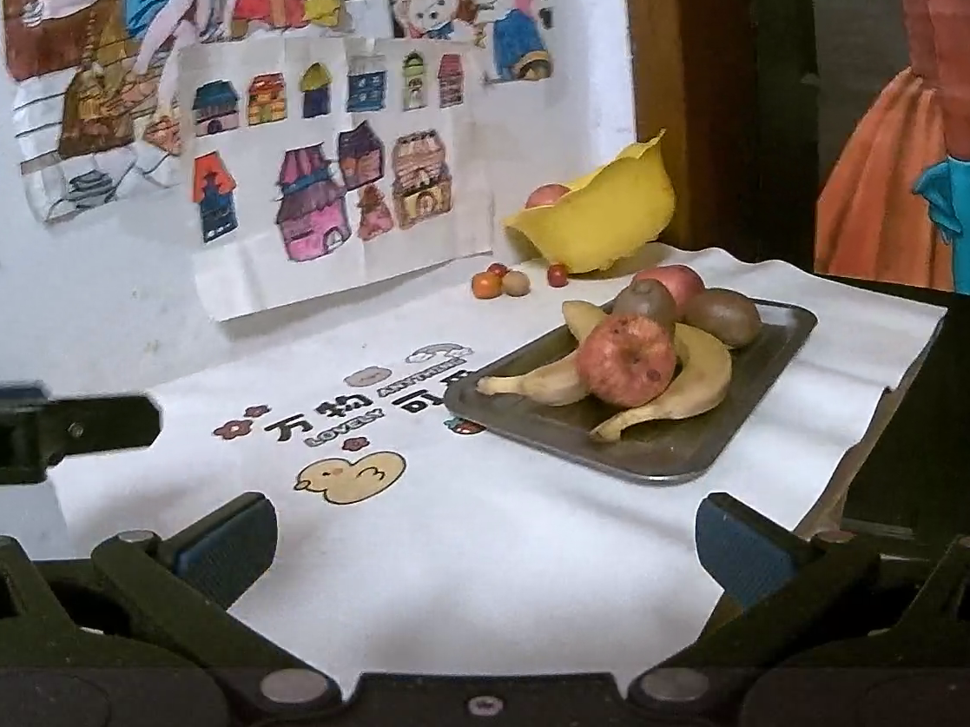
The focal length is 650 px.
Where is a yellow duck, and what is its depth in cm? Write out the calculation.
Location: (351, 476)
Edges: (293, 487), (402, 473)
Size in the image = sqrt((402 - 293)^2 + (487 - 473)^2) = 110 px
Physical size ≈ 7.0 cm
Depth = focal length * physical size / size in the image = 650 * 7.0 / 110 = 41.4 cm
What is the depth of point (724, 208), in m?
0.893
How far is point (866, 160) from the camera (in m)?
0.838
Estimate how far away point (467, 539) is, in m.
0.332
